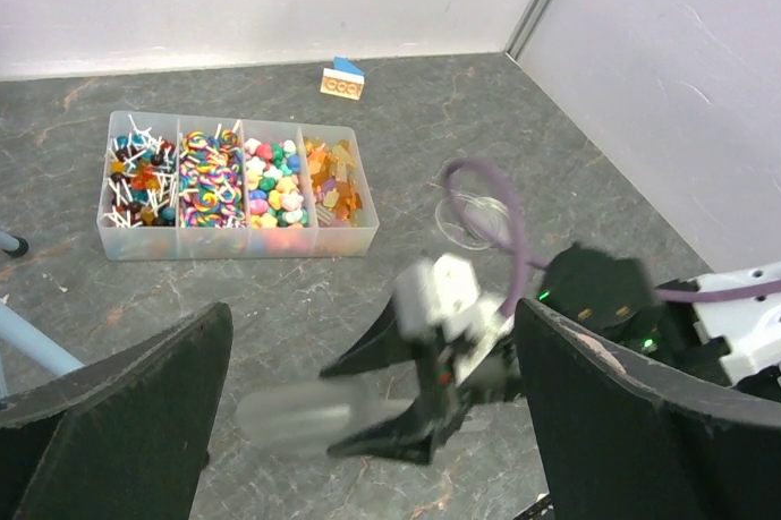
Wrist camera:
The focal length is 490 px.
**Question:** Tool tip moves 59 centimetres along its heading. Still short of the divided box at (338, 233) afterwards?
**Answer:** No

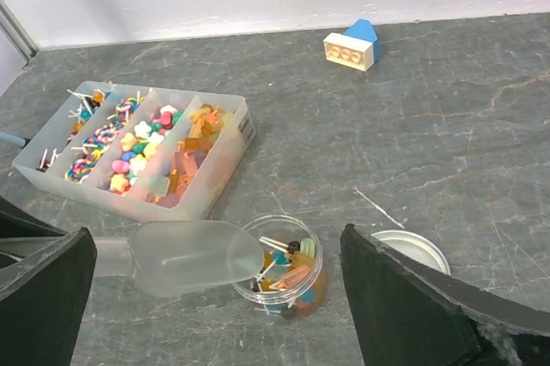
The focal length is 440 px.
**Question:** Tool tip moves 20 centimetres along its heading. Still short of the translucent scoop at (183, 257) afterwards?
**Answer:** No

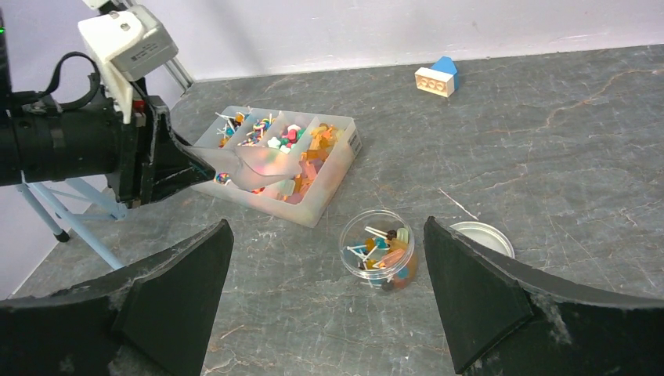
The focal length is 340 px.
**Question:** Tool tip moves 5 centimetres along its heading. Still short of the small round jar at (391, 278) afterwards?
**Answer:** Yes

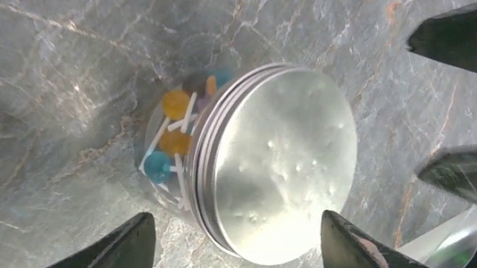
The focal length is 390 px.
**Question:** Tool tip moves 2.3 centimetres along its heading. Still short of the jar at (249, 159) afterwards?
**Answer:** No

